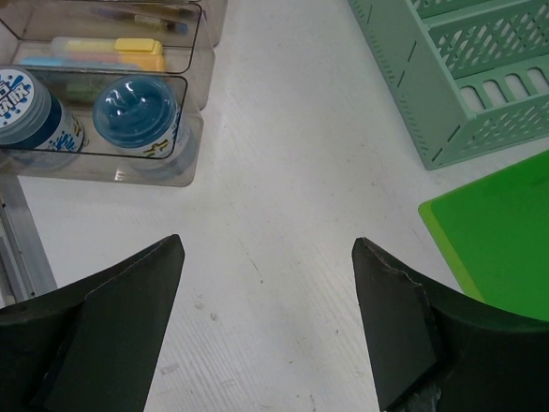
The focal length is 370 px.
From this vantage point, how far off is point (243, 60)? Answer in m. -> around 0.382 meters
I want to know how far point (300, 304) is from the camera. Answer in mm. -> around 299 millimeters
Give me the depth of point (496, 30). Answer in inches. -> around 11.8 inches
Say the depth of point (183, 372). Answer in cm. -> around 28.8 centimeters
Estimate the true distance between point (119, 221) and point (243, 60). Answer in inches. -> around 8.0 inches
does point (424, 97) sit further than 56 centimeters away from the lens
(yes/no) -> no
